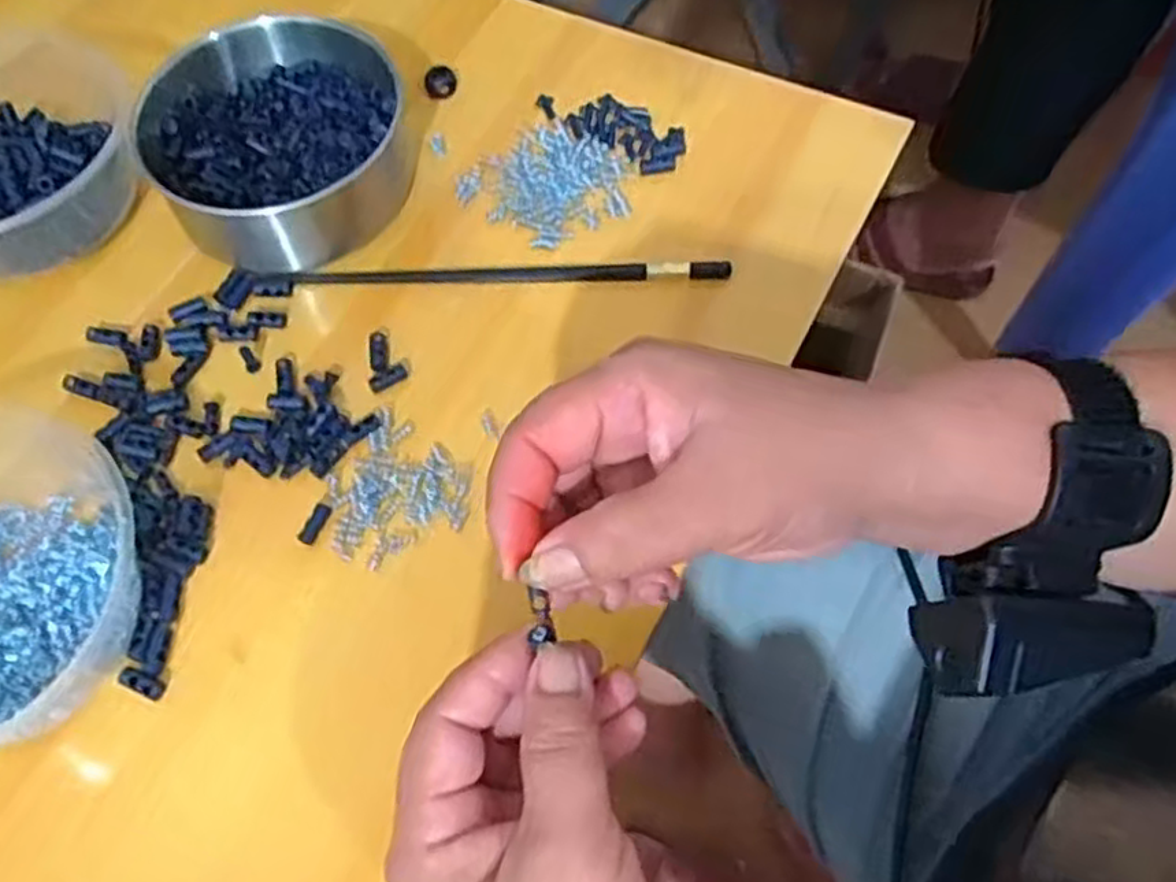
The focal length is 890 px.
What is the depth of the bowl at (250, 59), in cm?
44.6
